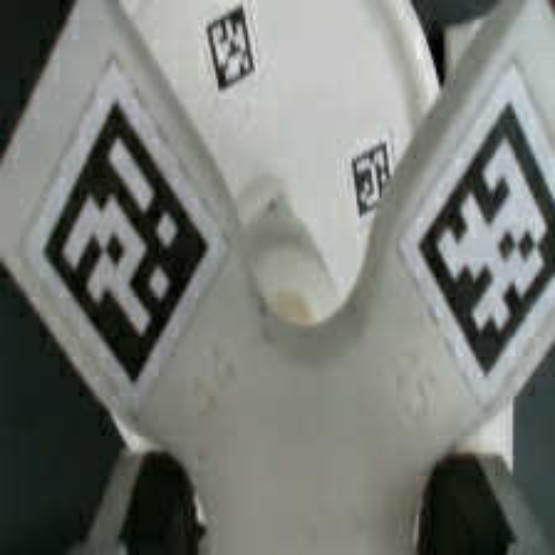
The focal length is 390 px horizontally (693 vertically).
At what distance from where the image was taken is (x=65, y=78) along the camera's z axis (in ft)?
0.193

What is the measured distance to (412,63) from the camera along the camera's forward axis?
0.212m

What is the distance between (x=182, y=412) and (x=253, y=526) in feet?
0.064

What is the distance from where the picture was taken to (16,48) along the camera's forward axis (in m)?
0.201

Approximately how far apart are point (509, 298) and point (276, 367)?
0.134 feet

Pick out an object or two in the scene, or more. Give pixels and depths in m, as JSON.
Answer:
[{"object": "disc", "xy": [310, 87], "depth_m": 0.214}]

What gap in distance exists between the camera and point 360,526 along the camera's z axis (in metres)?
0.077

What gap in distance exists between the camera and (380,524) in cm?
7.7

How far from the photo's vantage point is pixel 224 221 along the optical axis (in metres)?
0.065

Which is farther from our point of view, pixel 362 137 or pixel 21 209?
pixel 362 137

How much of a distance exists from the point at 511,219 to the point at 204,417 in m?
0.056

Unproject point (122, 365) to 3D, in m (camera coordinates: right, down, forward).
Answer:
(-0.027, 0.009, 0.068)

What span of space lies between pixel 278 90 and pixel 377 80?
55 millimetres

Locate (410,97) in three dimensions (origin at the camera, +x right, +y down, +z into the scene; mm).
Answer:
(71, -55, 218)

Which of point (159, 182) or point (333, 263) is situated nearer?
point (159, 182)

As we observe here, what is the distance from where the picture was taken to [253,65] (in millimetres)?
210

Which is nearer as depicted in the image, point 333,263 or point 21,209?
point 21,209

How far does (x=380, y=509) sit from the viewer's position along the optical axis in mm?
77
